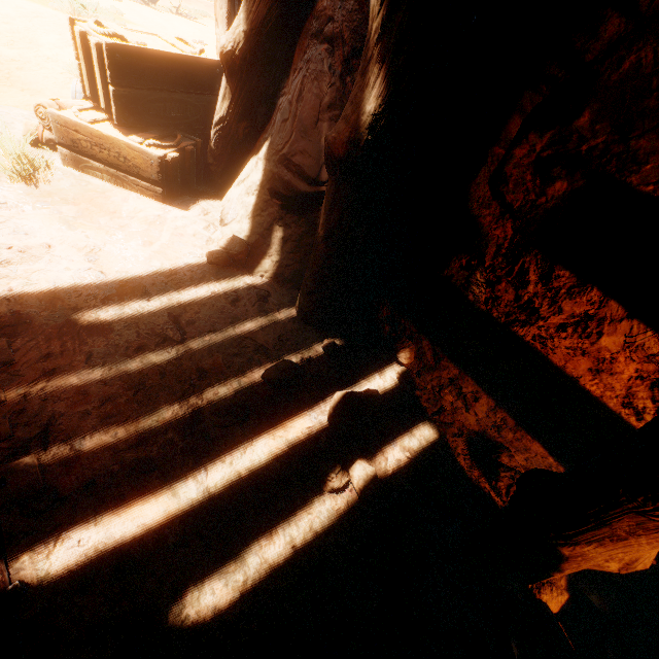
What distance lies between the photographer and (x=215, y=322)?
7.79 ft

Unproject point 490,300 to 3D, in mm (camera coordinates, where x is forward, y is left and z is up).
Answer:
(2039, -997, 182)

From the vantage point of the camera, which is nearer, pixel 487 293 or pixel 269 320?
pixel 487 293

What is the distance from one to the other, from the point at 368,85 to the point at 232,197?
2.01 m

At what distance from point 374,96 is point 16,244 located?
8.45ft

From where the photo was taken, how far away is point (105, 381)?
1.88 m

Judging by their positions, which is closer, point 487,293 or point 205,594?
point 205,594

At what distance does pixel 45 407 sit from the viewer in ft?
5.54

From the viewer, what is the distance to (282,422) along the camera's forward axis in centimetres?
204

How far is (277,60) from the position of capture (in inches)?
100

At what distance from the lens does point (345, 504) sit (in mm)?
1819

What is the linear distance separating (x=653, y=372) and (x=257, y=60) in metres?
3.24

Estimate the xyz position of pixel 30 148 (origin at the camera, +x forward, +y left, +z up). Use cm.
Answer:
(332, 301, 182)

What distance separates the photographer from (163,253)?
2.68 m

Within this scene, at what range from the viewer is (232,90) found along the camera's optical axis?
275 cm

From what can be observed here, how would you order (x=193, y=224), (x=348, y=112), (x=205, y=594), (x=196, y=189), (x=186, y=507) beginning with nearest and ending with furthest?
(x=205, y=594)
(x=186, y=507)
(x=348, y=112)
(x=193, y=224)
(x=196, y=189)

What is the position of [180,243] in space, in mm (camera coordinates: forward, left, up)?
(2818, 1273, 735)

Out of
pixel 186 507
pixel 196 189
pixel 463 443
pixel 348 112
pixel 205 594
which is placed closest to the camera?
pixel 205 594

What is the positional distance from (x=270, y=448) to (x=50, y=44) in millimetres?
9978

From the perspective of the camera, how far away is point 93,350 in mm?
1967

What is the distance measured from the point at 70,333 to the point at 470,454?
2726mm

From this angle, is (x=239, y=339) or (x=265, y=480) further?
(x=239, y=339)

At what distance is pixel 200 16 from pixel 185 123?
18107 millimetres
